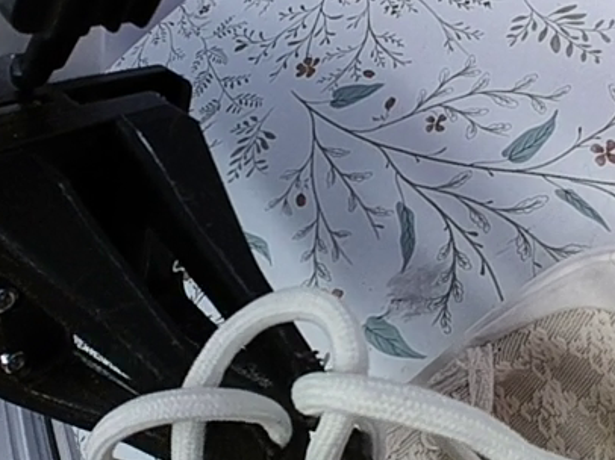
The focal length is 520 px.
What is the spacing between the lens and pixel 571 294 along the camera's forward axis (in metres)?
0.132

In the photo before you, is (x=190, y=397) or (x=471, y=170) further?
(x=471, y=170)

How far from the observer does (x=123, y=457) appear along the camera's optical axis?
9.59 inches

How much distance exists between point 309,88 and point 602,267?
0.221 m

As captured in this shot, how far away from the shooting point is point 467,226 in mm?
216

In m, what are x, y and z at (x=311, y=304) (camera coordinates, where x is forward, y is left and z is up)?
(0.085, -0.001, -0.012)

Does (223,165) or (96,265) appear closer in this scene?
(96,265)

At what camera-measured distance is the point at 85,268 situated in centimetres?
8.9

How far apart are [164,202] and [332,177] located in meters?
0.166

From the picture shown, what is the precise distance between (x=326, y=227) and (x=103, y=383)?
0.157 meters

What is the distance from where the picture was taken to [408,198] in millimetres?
237

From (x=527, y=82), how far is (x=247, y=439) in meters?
0.216

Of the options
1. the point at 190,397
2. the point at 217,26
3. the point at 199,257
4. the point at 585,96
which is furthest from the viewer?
the point at 217,26

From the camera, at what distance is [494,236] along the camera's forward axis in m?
0.207

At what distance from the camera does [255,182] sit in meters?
0.292

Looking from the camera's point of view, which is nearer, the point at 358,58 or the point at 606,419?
the point at 606,419

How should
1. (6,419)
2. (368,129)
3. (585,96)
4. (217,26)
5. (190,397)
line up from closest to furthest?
1. (190,397)
2. (585,96)
3. (368,129)
4. (6,419)
5. (217,26)

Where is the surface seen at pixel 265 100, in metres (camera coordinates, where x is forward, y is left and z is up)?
(0.325, 0.027, 0.083)

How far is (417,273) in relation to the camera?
8.55 inches

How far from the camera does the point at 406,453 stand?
0.439 ft

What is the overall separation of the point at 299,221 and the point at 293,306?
0.583 ft

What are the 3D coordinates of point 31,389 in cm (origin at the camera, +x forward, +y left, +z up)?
(10.7, 6.5, -3.9)

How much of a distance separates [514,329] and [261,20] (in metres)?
0.322
